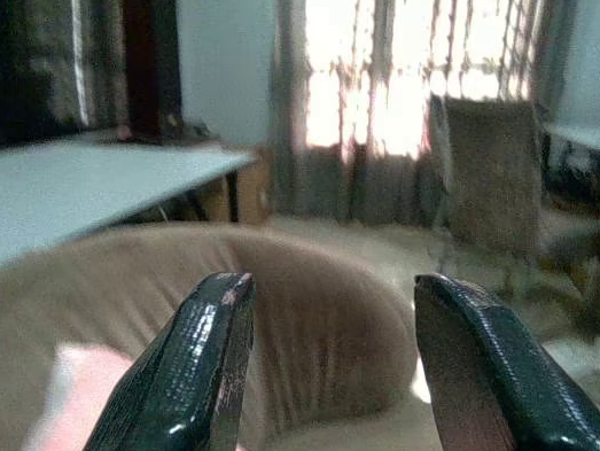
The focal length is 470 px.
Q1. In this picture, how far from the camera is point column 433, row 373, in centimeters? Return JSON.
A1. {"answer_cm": 9.3}

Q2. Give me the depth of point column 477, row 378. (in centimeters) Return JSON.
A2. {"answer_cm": 6.9}

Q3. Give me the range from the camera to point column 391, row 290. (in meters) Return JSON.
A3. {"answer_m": 0.654}

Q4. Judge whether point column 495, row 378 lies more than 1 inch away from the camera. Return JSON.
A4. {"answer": true}

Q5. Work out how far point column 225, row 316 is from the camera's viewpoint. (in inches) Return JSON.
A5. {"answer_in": 3.0}

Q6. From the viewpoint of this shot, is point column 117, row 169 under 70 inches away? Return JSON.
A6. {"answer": true}

